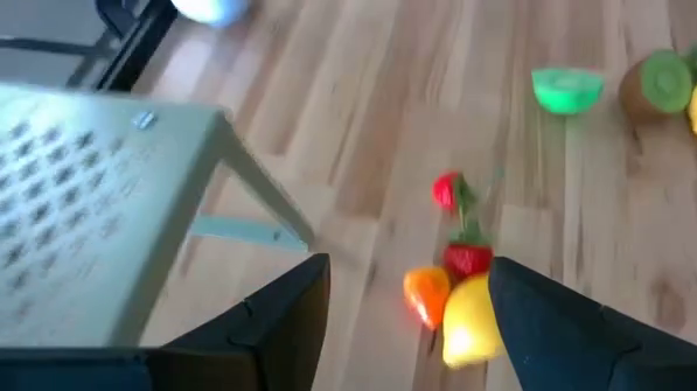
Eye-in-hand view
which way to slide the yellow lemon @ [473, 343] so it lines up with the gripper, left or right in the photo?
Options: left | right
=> left
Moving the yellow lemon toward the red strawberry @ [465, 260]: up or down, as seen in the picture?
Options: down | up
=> up
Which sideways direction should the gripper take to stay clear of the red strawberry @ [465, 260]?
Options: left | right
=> left
